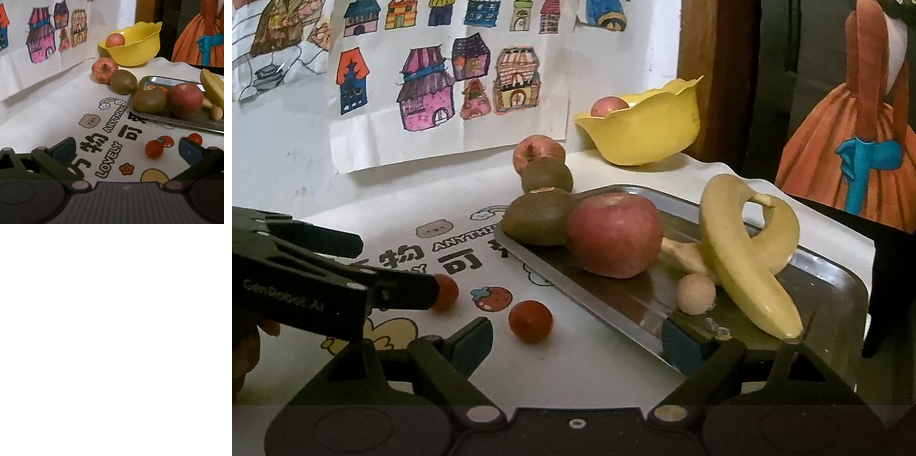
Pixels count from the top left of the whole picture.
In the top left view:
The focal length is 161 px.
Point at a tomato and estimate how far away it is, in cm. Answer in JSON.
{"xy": [154, 149], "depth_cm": 19.6}
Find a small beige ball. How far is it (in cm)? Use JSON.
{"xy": [217, 113], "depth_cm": 27.8}
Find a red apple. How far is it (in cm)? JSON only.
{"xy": [185, 100], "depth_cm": 26.4}
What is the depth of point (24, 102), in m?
0.260
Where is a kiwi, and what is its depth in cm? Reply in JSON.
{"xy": [150, 99], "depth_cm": 27.2}
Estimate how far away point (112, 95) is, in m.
0.345
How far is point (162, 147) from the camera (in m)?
0.200
